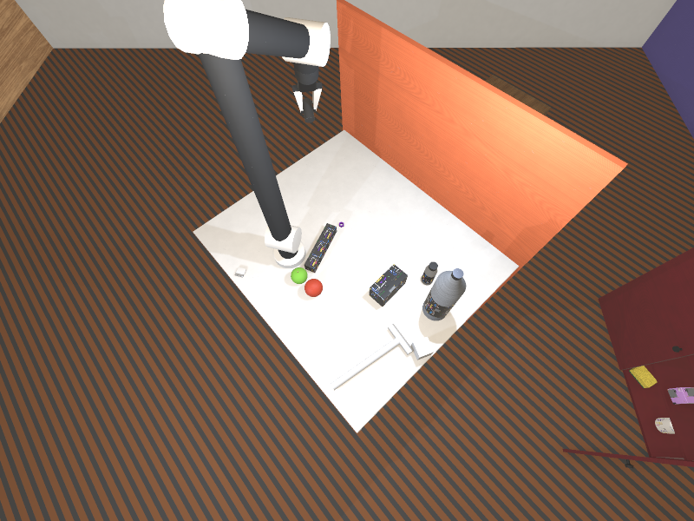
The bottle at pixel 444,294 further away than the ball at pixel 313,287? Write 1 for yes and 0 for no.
0
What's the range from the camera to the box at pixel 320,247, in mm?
1281
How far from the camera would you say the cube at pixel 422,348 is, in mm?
1089
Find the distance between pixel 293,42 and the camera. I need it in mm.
747
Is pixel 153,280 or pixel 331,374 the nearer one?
pixel 331,374
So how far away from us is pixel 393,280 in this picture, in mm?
1173
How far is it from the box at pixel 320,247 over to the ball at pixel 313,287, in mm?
176
